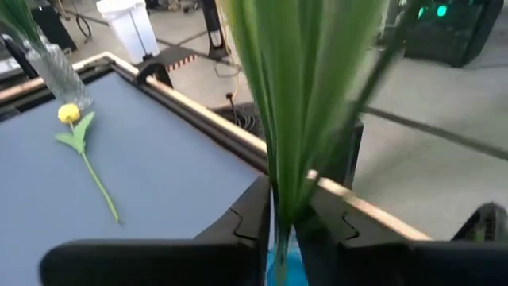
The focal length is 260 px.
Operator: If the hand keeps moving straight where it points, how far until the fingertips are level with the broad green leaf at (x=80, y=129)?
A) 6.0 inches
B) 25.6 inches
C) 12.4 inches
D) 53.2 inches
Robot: C) 12.4 inches
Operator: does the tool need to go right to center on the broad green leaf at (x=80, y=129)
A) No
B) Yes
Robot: A) No
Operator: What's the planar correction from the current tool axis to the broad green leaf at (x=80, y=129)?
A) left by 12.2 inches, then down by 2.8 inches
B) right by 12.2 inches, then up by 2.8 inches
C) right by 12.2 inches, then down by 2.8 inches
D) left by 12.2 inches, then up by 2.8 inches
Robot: A) left by 12.2 inches, then down by 2.8 inches
